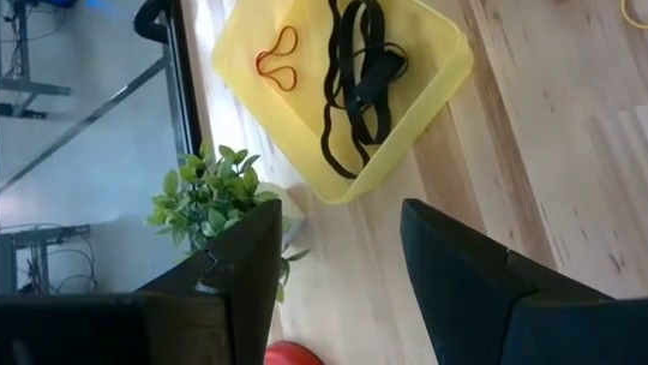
Suppose you drive the end effector forward by 17 centimetres. Would you still come up short of the translucent yellow bin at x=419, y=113? Yes or no?
yes
On which side, left or right, of the fingers is the translucent yellow bin?
The answer is right.
